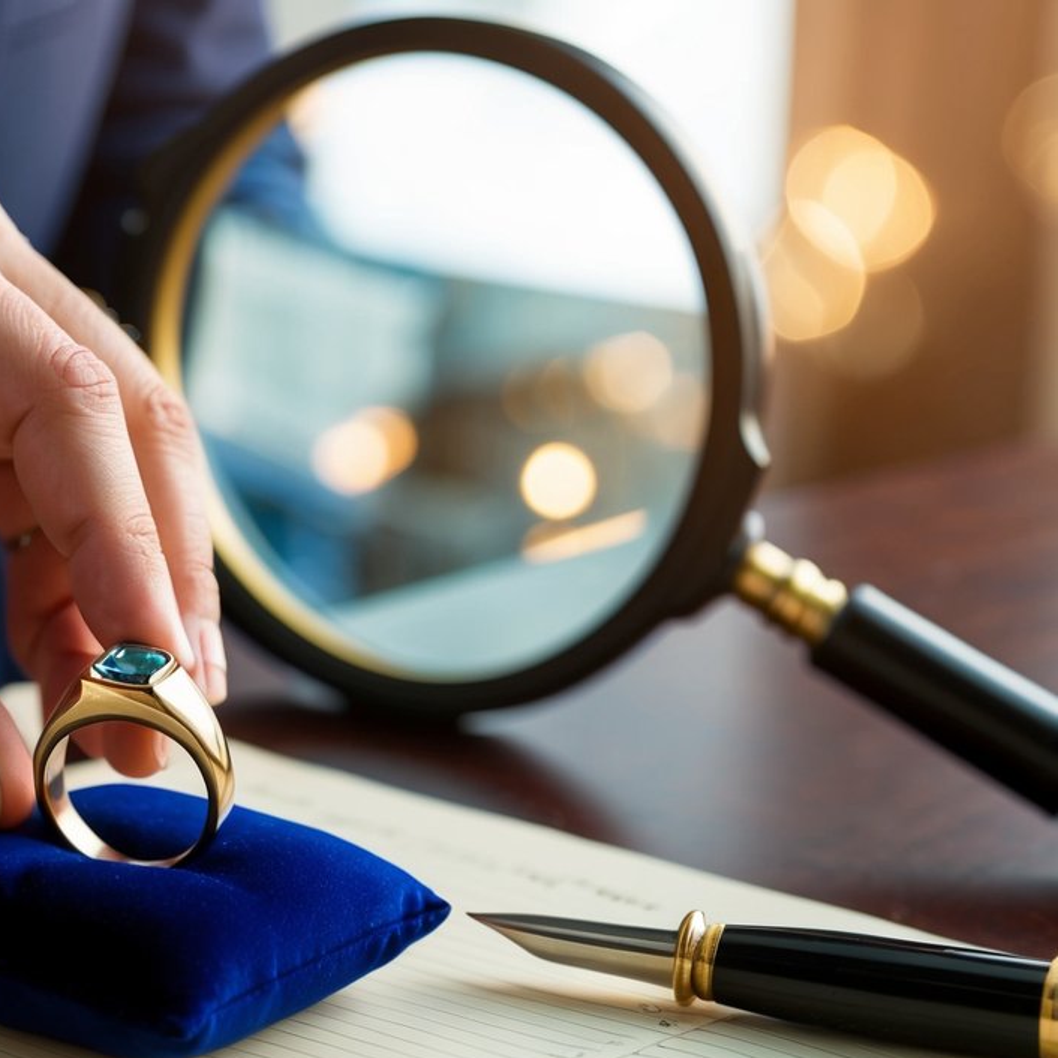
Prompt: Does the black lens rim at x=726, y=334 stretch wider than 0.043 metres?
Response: yes

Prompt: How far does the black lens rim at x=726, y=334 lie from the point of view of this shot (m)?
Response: 0.40 metres

